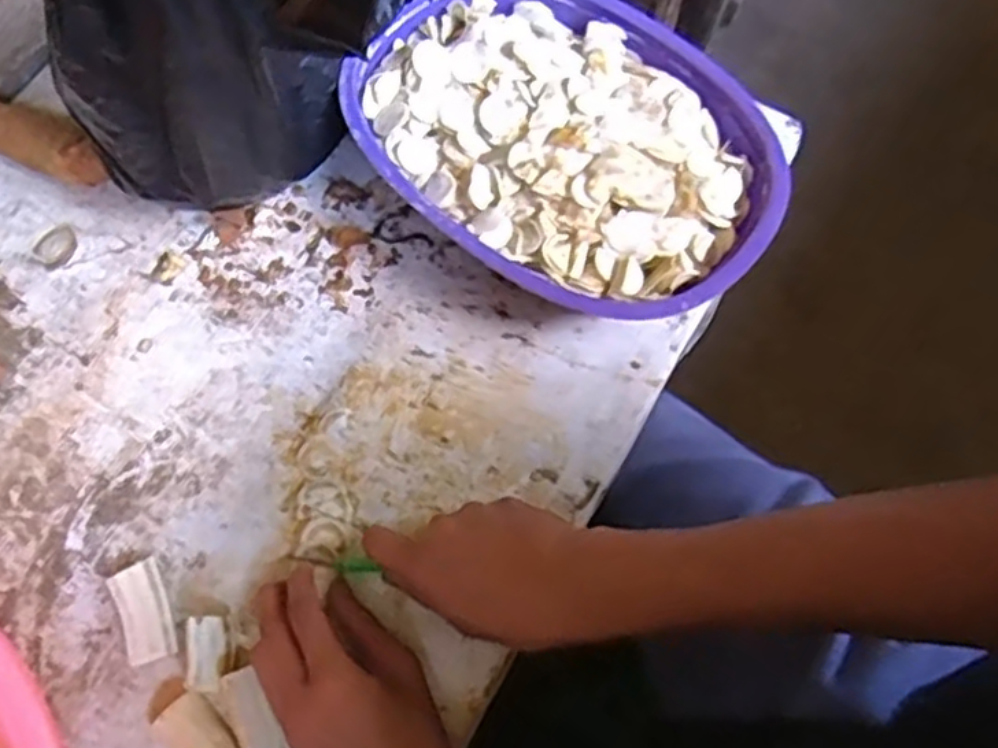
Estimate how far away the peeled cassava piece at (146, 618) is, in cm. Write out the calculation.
Edges: (130, 565), (157, 662)
Physical span ≈ 6.1 cm
Apparent span = √((157 − 130)² + (662 − 565)²) = 101 px
Focal length ≈ 860 px
Depth = focal length × physical span ÷ apparent span = 860 × 6.1 ÷ 101 = 51.9 cm
